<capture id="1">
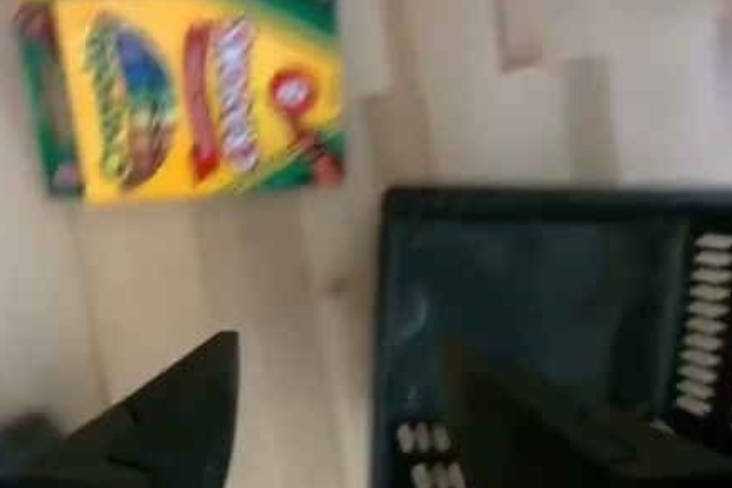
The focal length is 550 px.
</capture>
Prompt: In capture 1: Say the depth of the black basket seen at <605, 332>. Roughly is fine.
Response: 235 mm

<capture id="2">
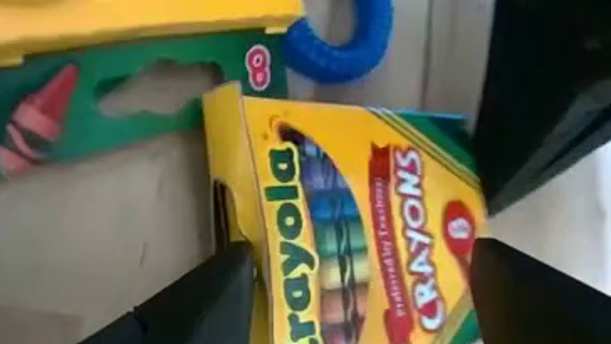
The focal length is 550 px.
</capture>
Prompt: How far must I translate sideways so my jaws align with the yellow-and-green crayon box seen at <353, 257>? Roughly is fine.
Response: left 4 mm

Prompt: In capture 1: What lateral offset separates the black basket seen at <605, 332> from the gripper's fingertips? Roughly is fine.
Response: right 122 mm

